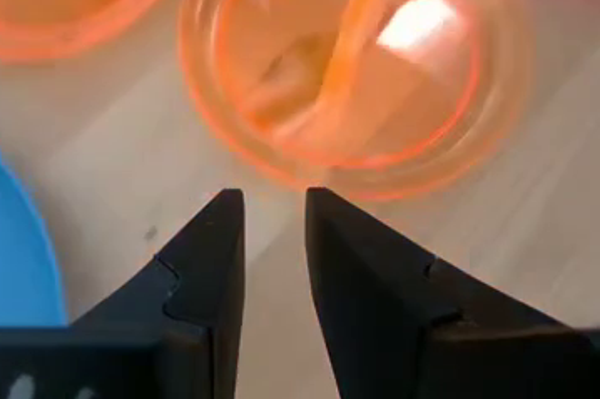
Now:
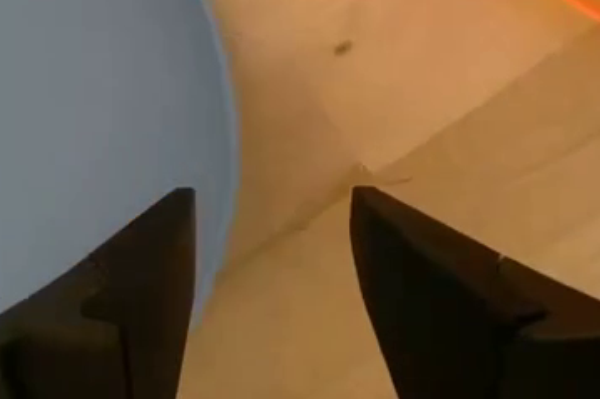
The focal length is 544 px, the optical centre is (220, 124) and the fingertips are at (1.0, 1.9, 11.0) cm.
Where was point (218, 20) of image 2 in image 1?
[55, 228]
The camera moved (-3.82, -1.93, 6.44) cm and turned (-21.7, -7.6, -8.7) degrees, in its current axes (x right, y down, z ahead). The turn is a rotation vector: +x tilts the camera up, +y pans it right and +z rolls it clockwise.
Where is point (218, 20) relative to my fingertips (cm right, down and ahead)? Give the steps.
In image 1: (55, 228)
Lens distortion: small
With the camera's turn undone = (55, 228) rotated by (21.7, 7.6, 8.7) degrees = (133, 0)
Parallax in x = 133 - 218 = -85 px
Pixels from centre = 133 - 220 = -87 px
Depth = (focal length * move right - pixels from centre * move ahead) / parallax = (544 * (-3.82) - (-87) * 6.44) / (-85) = (-2078.08 - (-560.28)) / (-85) = -1517.8 / (-85) = 17.9 cm
Right of the camera = (x - centre x) * depth / focal length = (218 - 220) * 17.9 / 544 = -0.1 cm
Down from the camera = (y - centre y) * depth / focal length = (20 - 124) * 17.9 / 544 = -3.4 cm
From the fingertips = (right, down, depth) - fingertips = (-0.1, -3.4, 17.9) - (1.0, 1.9, 11.0) = (-1.1, -5.3, 6.9) cm
Between the fingers? no
